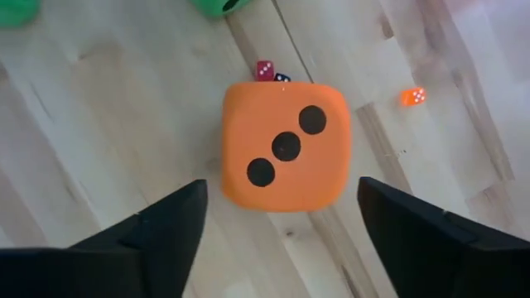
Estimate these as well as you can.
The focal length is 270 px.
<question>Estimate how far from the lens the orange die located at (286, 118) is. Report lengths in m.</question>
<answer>Roughly 0.159m from the viewpoint.</answer>
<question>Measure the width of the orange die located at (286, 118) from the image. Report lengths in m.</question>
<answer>0.077m</answer>
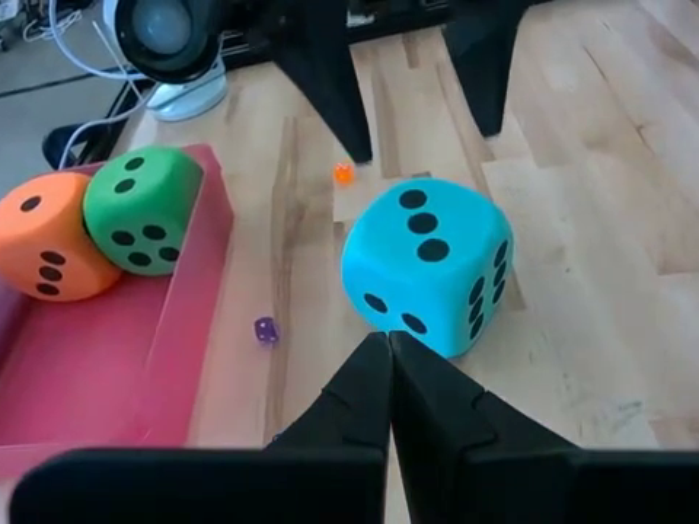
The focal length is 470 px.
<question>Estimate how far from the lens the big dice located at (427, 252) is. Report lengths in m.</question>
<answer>Roughly 0.253m from the viewpoint.</answer>
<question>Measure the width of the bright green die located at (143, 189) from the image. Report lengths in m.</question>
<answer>0.081m</answer>
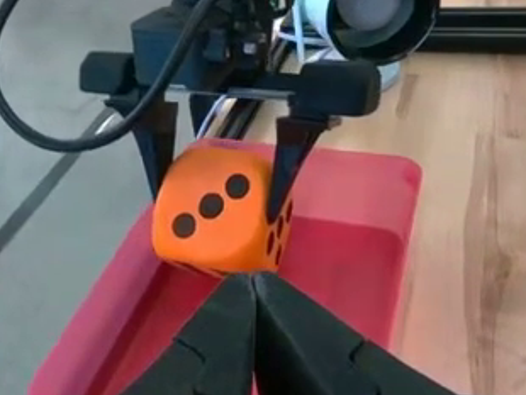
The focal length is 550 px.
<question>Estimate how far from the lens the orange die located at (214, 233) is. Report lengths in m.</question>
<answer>Roughly 0.351m from the viewpoint.</answer>
